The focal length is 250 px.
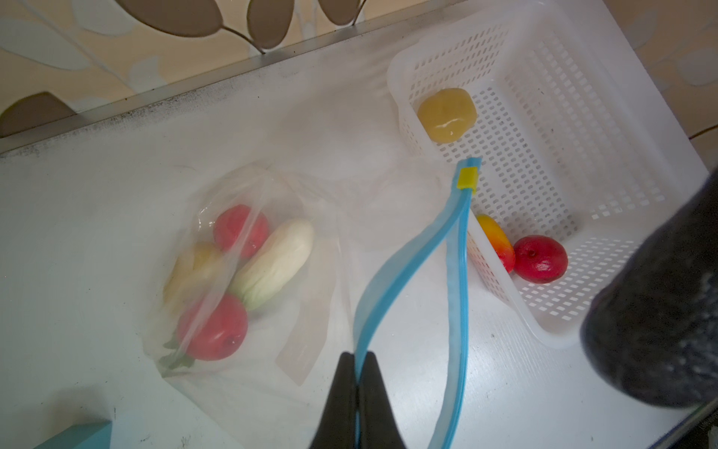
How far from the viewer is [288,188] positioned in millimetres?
357

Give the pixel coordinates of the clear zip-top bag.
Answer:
[310, 217]

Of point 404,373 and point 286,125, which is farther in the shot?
point 286,125

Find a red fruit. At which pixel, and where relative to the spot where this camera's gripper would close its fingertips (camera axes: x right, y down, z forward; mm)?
[539, 258], offset (232, -10, 225)

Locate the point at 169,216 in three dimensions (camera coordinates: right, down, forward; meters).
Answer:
(-0.253, -0.009, 0.334)

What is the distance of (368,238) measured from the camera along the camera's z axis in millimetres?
357

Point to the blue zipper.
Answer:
[396,268]

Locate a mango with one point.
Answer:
[497,240]

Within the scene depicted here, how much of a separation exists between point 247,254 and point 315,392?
0.18m

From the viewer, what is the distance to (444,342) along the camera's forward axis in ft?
1.13

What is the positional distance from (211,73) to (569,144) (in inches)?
21.76

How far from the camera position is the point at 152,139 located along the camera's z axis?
350mm

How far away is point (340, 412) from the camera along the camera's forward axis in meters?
0.07

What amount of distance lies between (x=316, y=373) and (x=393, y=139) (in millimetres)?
327

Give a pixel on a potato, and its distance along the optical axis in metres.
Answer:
(190, 264), 0.302 metres

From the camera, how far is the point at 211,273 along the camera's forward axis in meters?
0.30

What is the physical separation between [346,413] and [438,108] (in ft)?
1.17

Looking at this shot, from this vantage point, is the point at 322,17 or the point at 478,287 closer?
the point at 478,287

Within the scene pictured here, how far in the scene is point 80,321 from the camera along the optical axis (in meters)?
0.30

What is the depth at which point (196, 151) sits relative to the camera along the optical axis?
1.156ft

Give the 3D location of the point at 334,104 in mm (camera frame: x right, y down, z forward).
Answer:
(-37, -173, 386)

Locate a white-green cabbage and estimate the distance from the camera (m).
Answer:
[276,260], 0.291 m

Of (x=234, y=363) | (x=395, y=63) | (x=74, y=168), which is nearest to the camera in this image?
(x=395, y=63)
